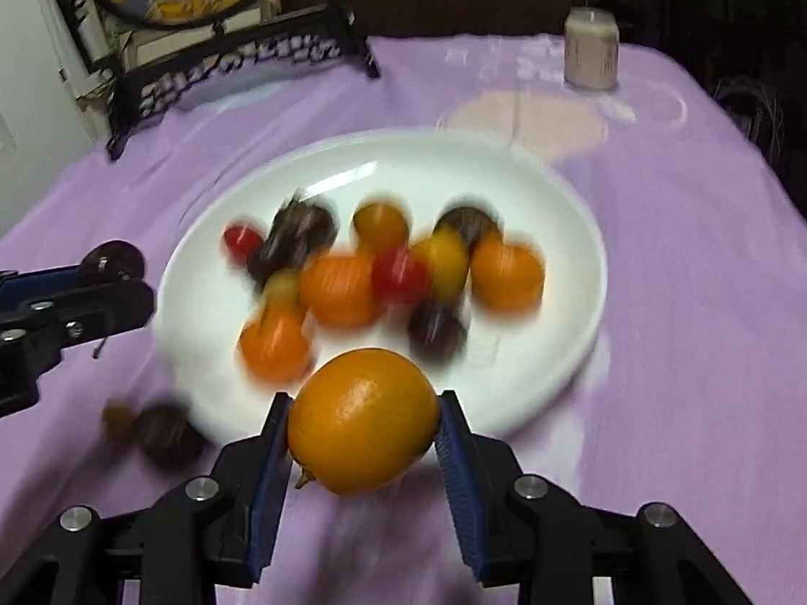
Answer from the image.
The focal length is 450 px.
To push the cloth at x=68, y=477 off the farther of the photo's left and right edges, which side of it do I poke, right or left? Format: JSON
=> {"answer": "left"}
Compared with the left side of the image, does the right side show less or more of the cloth at x=68, y=477? Format: JSON
=> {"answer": "less"}
If you slide a sheet of paper down over the printed photo from its top edge, which of the pale can at x=590, y=50 or the orange fruit at x=364, y=419 gets hidden first? Format: JSON
=> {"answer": "the pale can"}
Judging sizes from this photo as if everything were the same distance away, would you underestimate or overestimate the size of the orange fruit at x=364, y=419 relative to the pale can at x=590, y=50? Format: JSON
=> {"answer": "overestimate"}
Is this statement false or true: the pale can at x=590, y=50 is not to the left of the orange fruit at x=364, y=419? Format: JSON
=> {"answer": "true"}
In a right-to-left scan of the image, is the pale can at x=590, y=50 met before or after the midpoint? Format: JSON
=> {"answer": "before"}
